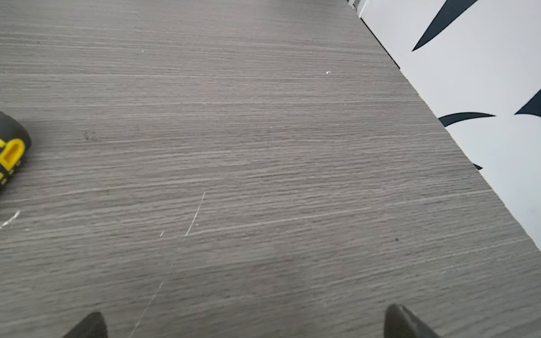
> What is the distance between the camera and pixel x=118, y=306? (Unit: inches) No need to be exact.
5 in or so.
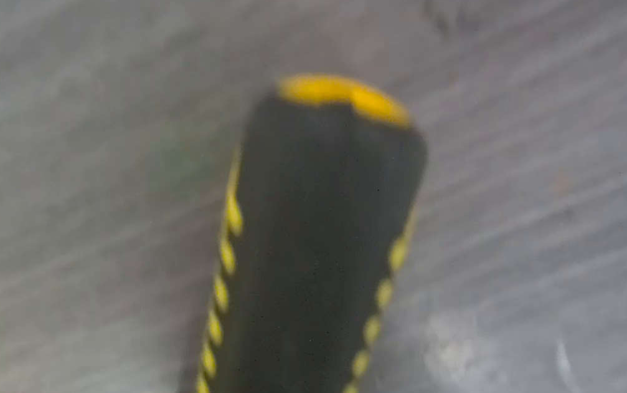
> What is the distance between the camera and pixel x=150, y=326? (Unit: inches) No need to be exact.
3 in or so.
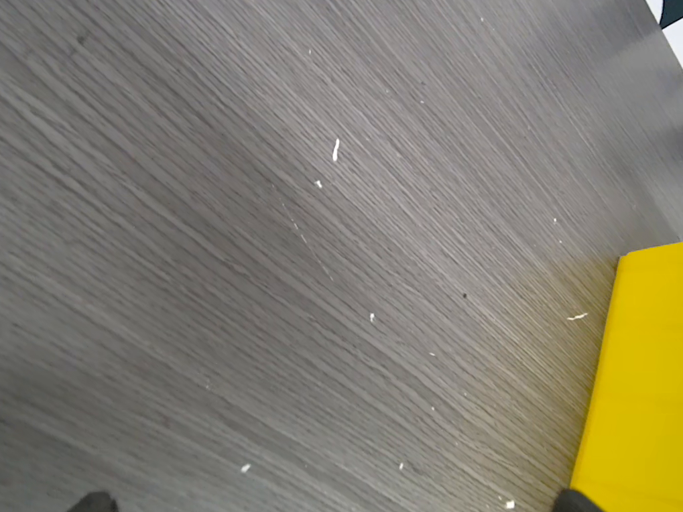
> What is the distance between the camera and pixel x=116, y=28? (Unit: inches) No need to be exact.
6 in or so.
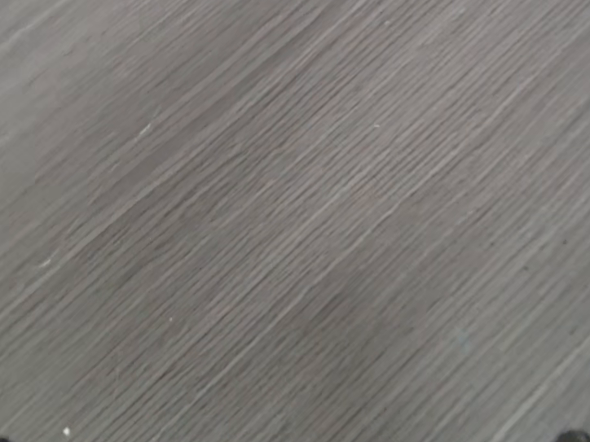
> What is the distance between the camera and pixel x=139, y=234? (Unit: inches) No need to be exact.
8 in or so.
